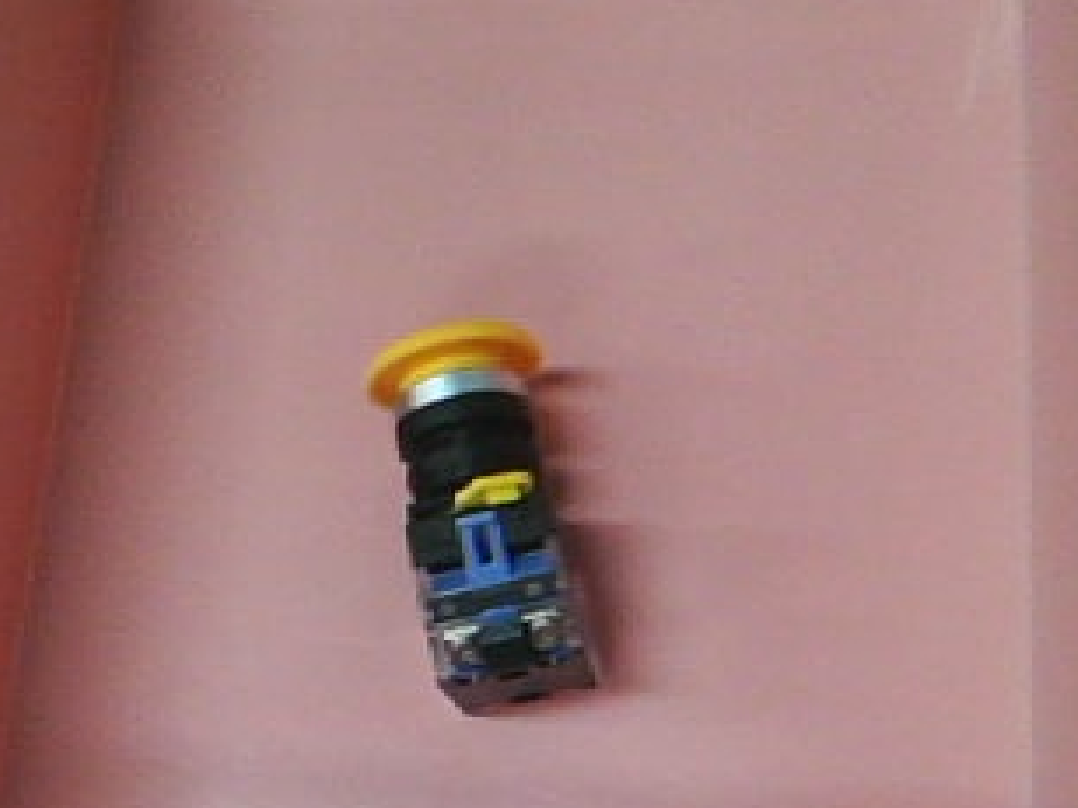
**Question:** Need the small yellow-capped push-button switch at [481, 533]'s length.
**Answer:** 74 mm.

**Question:** I'm wondering whether the small yellow-capped push-button switch at [481, 533] is less wide than 63 mm. Write 1 for yes and 0 for no.
**Answer:** 1

**Question:** distance camera the small yellow-capped push-button switch at [481, 533]
**Answer:** 317 mm.

